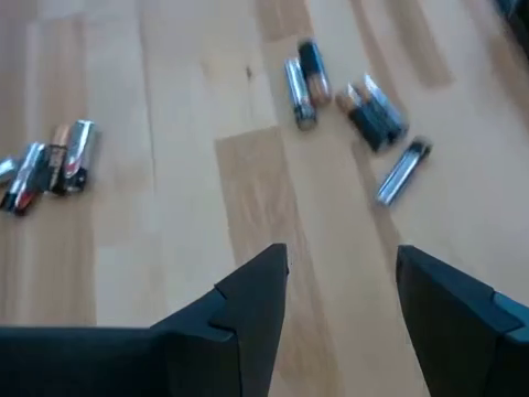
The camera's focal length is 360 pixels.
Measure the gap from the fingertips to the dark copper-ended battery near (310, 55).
approx. 19.0 cm
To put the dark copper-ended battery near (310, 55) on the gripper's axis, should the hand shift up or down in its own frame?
up
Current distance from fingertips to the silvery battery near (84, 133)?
approx. 21.9 cm
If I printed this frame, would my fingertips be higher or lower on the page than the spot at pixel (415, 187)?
lower
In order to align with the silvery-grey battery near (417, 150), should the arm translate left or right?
right
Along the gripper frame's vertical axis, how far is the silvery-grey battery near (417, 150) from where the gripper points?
up by 0.8 cm
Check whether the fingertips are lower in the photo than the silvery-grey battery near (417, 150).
yes
